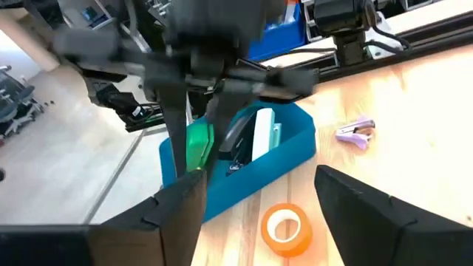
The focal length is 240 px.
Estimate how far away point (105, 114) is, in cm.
336.5
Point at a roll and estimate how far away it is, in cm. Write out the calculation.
Pixel: (291, 247)
Endpoints: (270, 246), (304, 212)
Apparent size = √((304 − 270)² + (246 − 212)²) = 48 px
Physical size ≈ 5.9 cm
Distance = focal length × physical size / apparent size = 240 × 5.9 / 48 = 29.5 cm
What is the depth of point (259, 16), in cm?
12.5
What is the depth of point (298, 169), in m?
0.380
